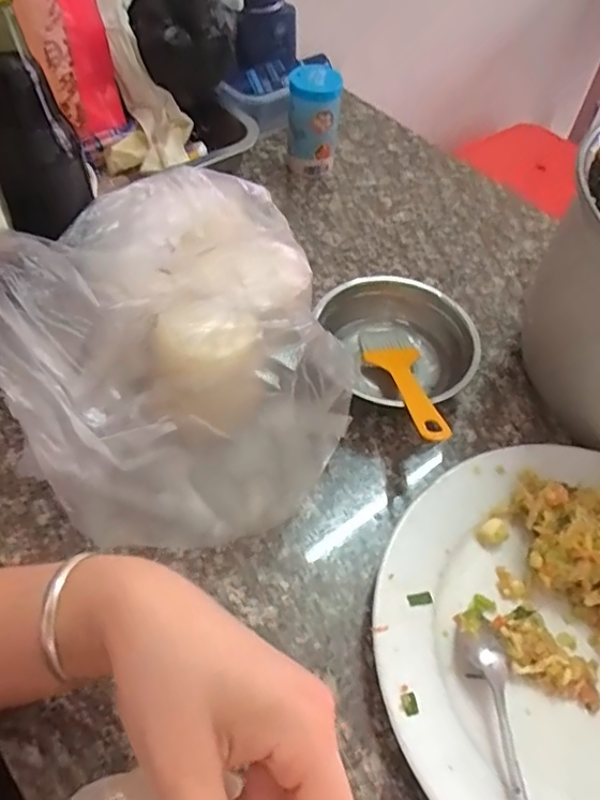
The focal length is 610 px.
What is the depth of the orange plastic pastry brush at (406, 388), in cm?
41.3
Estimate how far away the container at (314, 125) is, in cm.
58.6
